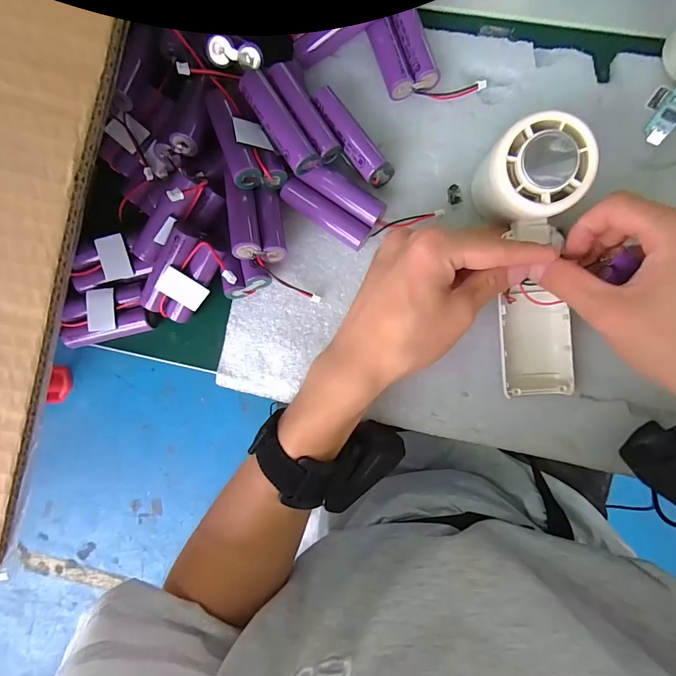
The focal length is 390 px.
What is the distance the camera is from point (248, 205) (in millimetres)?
253

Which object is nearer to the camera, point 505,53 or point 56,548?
point 505,53

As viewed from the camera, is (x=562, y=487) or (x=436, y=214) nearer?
(x=436, y=214)

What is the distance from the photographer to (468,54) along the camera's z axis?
0.907 ft

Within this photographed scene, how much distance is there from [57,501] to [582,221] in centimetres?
132.0

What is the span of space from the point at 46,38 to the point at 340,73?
197 mm

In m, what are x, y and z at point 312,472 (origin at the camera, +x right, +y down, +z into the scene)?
(-0.015, 0.079, 0.230)

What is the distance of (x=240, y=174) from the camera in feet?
0.785

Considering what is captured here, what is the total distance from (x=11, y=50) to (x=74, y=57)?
0.071 ft

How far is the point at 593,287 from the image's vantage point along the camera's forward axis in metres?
0.209

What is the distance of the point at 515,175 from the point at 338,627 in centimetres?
27.1

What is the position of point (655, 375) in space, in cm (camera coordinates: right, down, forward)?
(16.0, 1.9, 19.7)

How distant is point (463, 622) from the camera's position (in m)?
0.206

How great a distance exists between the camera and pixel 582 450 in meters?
0.255

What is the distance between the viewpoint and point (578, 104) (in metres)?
0.267

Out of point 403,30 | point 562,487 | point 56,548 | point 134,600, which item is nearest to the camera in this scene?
point 134,600

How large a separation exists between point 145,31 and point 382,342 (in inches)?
11.23

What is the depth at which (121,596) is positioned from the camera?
222 millimetres

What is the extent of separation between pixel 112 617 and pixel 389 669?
0.490 feet

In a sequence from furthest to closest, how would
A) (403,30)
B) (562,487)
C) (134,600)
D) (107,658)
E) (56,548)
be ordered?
(56,548)
(562,487)
(403,30)
(134,600)
(107,658)

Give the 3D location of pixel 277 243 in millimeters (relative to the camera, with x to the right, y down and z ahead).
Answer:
(-39, -61, 252)

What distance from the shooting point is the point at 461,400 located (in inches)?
10.42

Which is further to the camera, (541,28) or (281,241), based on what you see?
(541,28)
